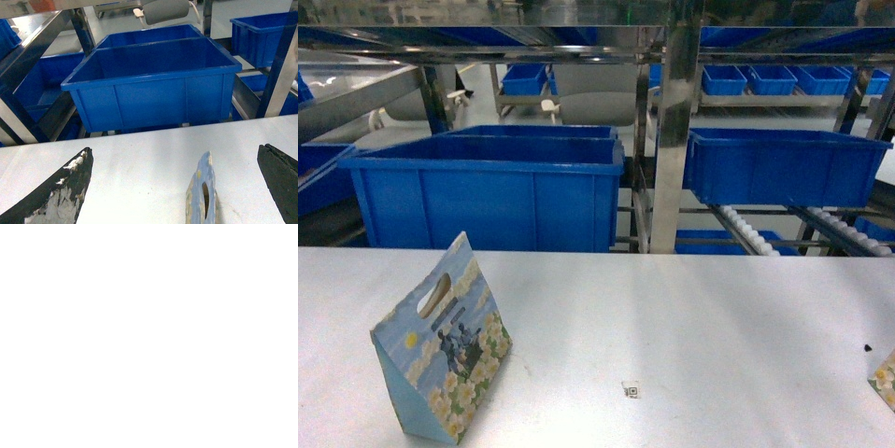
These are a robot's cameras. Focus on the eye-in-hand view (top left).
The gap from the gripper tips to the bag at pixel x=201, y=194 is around 0.203 m.
